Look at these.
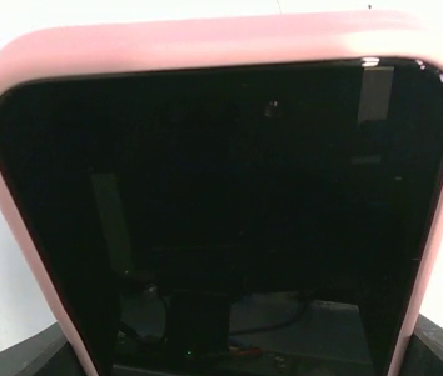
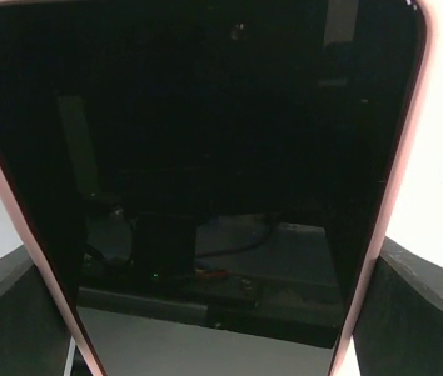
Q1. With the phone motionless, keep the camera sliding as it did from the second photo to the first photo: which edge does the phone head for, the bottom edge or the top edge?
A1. The bottom edge

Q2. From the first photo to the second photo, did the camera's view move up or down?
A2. Down

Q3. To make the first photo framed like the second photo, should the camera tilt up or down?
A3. Down

